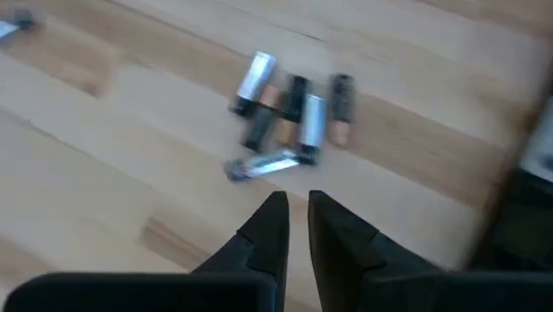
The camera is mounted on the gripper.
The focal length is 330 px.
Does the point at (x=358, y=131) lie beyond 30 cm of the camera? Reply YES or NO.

NO

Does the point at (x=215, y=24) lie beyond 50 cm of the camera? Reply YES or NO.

NO

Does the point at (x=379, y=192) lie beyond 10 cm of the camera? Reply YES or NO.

YES

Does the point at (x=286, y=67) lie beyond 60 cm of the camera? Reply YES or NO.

NO

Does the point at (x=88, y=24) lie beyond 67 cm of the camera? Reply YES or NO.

NO

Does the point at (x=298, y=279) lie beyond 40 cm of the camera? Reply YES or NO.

NO

